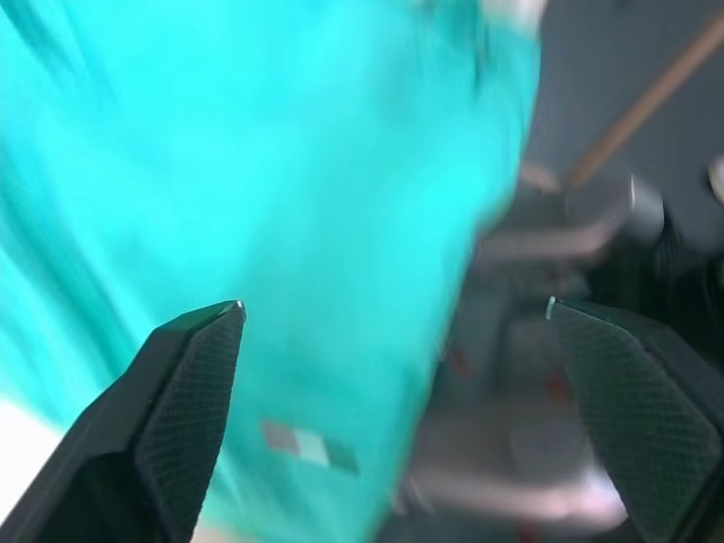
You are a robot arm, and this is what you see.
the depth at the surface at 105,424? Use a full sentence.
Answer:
The camera's distance to the surface at 105,424 comes out to 6.0 cm.
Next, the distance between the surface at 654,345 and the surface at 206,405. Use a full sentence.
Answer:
The segment joining the surface at 654,345 and the surface at 206,405 has a length of 7.8 cm.
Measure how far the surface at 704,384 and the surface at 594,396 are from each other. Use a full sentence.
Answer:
A straight line from the surface at 704,384 to the surface at 594,396 would be 2.6 cm long.
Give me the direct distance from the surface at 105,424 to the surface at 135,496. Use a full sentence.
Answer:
The actual distance between the surface at 105,424 and the surface at 135,496 is close to 1.1 cm.
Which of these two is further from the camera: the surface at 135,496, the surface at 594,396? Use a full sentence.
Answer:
Between the surface at 135,496 and the surface at 594,396, the object deeper in the scene is the surface at 594,396.
